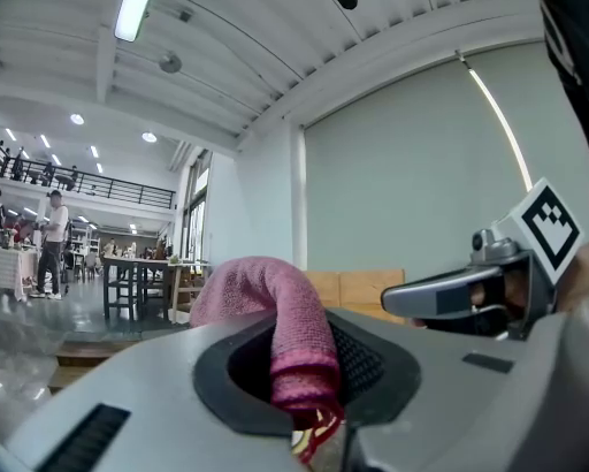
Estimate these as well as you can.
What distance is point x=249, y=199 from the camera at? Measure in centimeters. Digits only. 203.3
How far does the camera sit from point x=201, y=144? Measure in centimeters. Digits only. 204.1
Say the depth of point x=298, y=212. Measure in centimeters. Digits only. 158.8
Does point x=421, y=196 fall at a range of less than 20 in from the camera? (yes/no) no
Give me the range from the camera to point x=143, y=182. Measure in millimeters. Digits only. 3491
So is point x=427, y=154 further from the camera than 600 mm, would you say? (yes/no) yes
